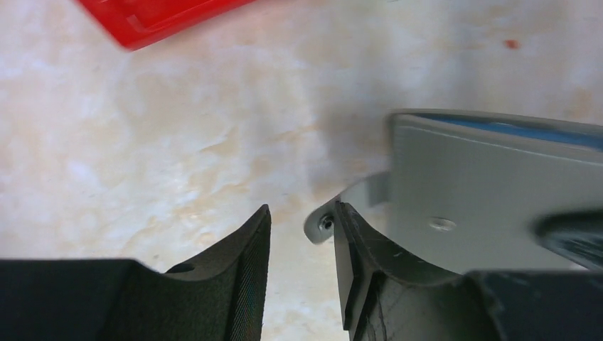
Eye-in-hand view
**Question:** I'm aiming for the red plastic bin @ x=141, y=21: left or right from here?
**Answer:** For the red plastic bin @ x=141, y=21, it's left.

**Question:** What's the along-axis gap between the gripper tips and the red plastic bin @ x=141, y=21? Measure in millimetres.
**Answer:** Approximately 67 millimetres.

